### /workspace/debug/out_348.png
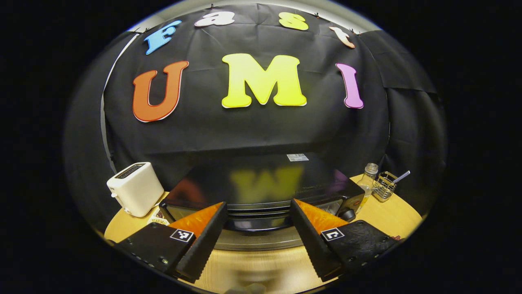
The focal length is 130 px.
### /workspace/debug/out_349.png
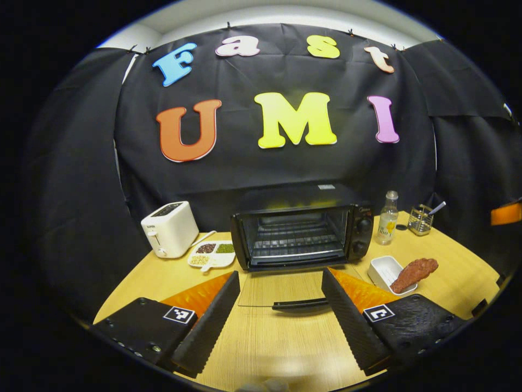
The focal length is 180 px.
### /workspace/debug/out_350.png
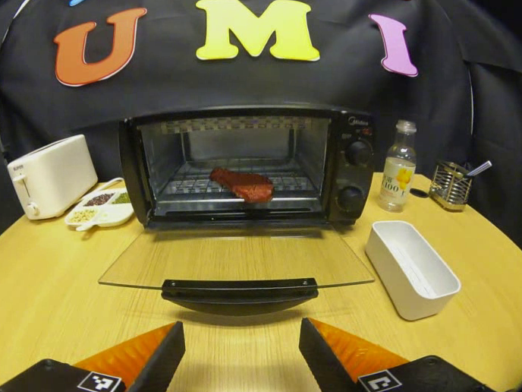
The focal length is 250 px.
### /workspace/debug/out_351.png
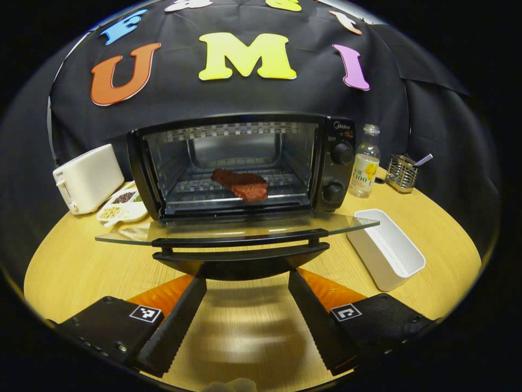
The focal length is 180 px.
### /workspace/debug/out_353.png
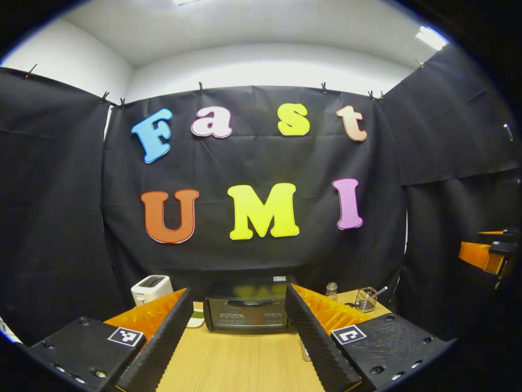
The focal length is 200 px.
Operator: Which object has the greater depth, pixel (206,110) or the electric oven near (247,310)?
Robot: pixel (206,110)
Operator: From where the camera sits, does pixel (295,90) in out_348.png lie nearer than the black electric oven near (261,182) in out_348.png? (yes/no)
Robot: No.
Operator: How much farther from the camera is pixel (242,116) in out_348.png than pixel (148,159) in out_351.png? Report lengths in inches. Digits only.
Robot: 9.7
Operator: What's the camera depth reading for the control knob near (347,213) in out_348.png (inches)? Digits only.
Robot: 5.9
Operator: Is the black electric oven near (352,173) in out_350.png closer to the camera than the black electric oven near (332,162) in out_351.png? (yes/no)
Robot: No.
